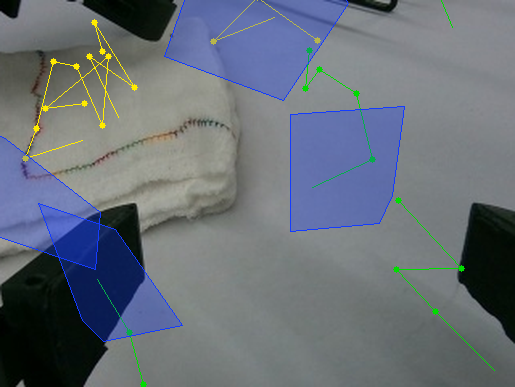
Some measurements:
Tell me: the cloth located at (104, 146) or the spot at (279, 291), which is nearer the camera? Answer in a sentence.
Depth-wise, of the cloth located at (104, 146) and the spot at (279, 291), the nearer is the spot at (279, 291).
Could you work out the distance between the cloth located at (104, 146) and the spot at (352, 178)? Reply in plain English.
Straight-line distance, the cloth located at (104, 146) to the spot at (352, 178): 12 cm.
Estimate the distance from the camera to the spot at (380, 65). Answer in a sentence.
The distance between the camera and the spot at (380, 65) comes out to 19 cm.
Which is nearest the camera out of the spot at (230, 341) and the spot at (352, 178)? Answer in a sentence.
Weighing the spot at (230, 341) against the spot at (352, 178) for camera distance, the nearer is the spot at (230, 341).
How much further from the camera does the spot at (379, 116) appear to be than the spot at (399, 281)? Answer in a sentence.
The distance from the camera to the spot at (379, 116) exceeds that to the spot at (399, 281) by 5 cm.
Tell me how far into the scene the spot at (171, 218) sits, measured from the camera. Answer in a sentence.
From the viewpoint of this photo, the spot at (171, 218) is 16 cm away.
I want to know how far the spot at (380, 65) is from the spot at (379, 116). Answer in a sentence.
The segment joining the spot at (380, 65) and the spot at (379, 116) has a length of 4 cm.
